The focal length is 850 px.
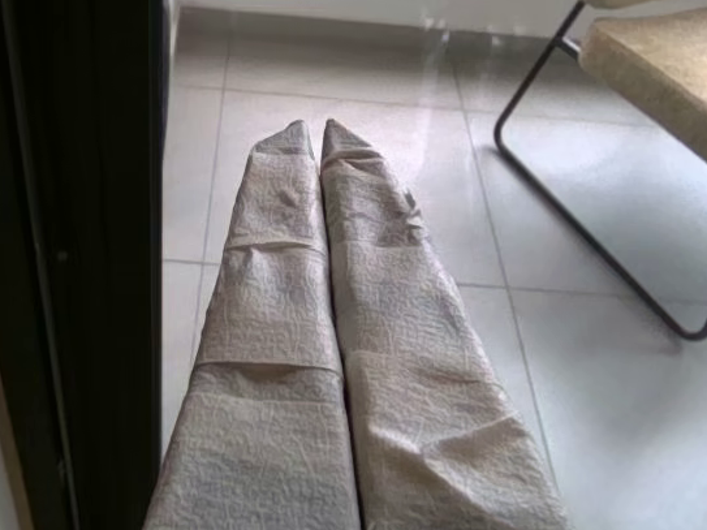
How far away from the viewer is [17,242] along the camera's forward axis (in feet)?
1.78

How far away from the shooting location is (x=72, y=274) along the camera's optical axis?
2.152ft

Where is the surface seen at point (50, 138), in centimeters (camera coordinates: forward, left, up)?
(55.7, 20.6, 8.4)

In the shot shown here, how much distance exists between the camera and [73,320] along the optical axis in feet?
2.29

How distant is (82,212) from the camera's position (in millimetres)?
610

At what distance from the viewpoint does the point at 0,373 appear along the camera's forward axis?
63.8 cm

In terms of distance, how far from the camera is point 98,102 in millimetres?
539

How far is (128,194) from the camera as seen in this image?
601 mm

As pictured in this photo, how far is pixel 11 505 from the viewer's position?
2.444ft

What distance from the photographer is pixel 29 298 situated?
581 millimetres

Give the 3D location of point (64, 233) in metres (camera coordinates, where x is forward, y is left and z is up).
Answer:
(0.624, 0.218, 0.022)
